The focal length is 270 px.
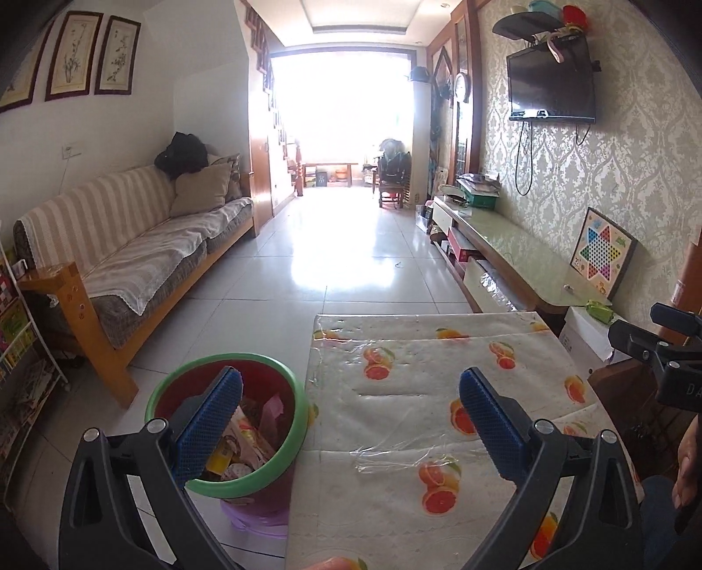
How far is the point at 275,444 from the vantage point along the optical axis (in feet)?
1.155

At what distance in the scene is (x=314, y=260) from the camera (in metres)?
1.851

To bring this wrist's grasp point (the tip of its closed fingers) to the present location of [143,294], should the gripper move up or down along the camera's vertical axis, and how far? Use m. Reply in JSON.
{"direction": "up", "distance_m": 0.038}

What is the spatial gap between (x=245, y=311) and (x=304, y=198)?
2840 mm

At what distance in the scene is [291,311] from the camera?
52.51 inches

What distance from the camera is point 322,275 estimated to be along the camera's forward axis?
1.664 meters

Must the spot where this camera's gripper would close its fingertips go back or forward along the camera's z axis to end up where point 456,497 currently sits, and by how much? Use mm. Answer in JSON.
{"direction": "forward", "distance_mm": 105}

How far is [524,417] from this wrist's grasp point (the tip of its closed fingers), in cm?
8.4

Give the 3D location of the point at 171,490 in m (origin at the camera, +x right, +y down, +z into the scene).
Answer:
(-0.041, 0.045, 0.039)

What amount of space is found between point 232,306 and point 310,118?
3.605 meters

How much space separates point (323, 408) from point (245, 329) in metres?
0.948

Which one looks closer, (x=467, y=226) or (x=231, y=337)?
(x=231, y=337)

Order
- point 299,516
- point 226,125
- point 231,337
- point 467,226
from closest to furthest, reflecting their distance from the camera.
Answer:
point 299,516, point 231,337, point 467,226, point 226,125

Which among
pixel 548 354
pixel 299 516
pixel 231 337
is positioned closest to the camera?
pixel 299 516

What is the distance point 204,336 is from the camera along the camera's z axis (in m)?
1.129

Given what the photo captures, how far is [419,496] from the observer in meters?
0.244

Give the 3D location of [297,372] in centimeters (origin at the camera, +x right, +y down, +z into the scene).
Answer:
(-20.4, 29.2, 98.5)

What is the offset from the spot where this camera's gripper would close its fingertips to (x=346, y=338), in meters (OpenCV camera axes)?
(-0.009, 0.045, 0.366)

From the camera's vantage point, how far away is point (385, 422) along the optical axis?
340 mm

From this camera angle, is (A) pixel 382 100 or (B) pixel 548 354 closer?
(B) pixel 548 354

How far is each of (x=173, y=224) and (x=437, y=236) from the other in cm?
186.2

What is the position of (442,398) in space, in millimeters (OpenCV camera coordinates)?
(137, 157, 372)

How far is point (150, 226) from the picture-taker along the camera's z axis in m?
1.435

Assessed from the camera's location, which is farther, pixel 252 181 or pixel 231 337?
pixel 252 181

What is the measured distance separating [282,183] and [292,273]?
199.2 cm

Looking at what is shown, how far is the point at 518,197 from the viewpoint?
137.0 centimetres

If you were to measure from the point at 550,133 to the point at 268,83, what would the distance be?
8.796ft
